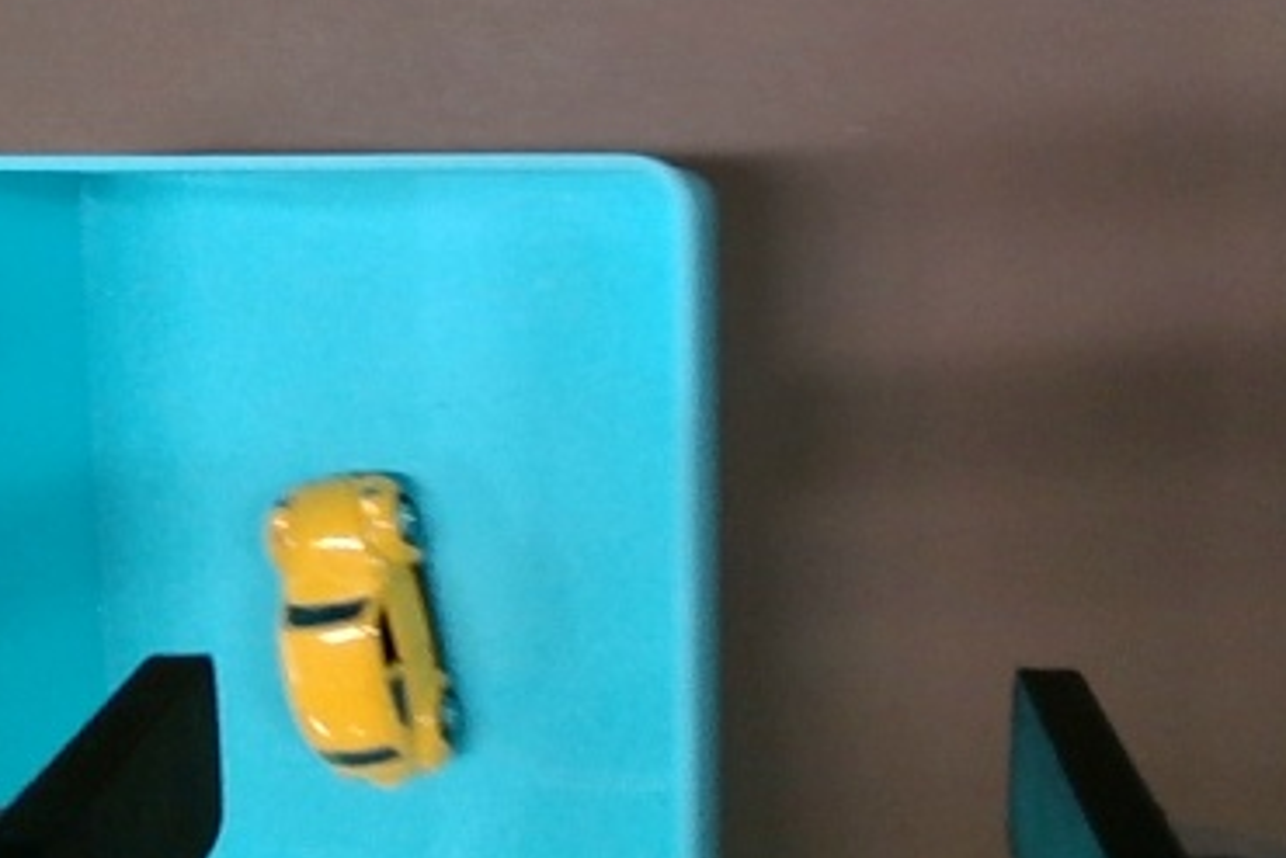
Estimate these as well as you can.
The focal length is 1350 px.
Find the bin and give the pixel.
(686, 435)
Give a pixel on the car, and its distance along the optical axis in inches.
(352, 627), 17.0 in
